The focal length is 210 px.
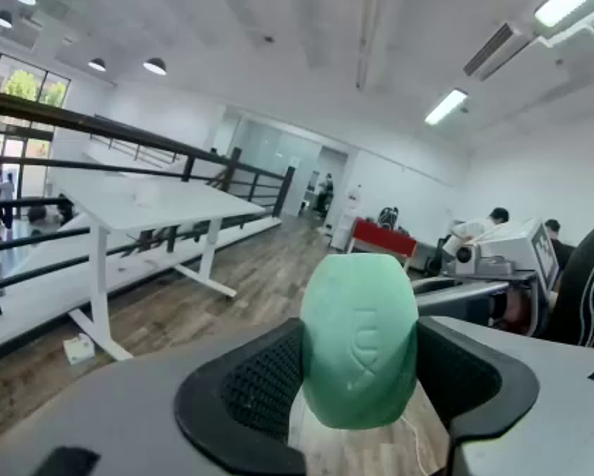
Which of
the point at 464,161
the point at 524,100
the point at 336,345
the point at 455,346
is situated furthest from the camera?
the point at 464,161

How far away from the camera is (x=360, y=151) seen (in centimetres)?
427.3

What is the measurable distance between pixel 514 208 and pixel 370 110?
3527mm

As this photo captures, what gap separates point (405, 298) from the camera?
8.0 cm

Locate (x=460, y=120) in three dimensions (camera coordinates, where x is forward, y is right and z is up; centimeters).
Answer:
(307.5, 321.8, 239.5)

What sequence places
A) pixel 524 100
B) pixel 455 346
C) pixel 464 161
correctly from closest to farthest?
pixel 455 346
pixel 524 100
pixel 464 161

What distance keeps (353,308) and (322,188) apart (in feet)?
22.624

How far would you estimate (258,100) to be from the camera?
4523mm

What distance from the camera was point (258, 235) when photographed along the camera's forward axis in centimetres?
380.2

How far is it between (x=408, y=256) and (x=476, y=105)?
3127mm

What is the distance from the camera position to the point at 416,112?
375.6 centimetres

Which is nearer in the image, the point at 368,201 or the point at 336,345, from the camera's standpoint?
the point at 336,345

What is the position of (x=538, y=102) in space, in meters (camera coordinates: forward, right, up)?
(1.366, 3.233, 1.881)

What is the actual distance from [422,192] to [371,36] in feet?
10.655

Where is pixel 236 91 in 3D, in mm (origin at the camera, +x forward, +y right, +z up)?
(4578, -1643, 3469)

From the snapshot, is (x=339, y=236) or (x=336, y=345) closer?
(x=336, y=345)

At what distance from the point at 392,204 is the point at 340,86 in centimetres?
295.1

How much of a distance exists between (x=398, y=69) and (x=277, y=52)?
3028 mm

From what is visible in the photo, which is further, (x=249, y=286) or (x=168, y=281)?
(x=249, y=286)

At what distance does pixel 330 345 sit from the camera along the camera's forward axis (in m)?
0.082

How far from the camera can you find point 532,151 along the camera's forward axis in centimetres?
176.4

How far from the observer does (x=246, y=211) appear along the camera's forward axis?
1.477m

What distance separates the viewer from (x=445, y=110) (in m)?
2.401
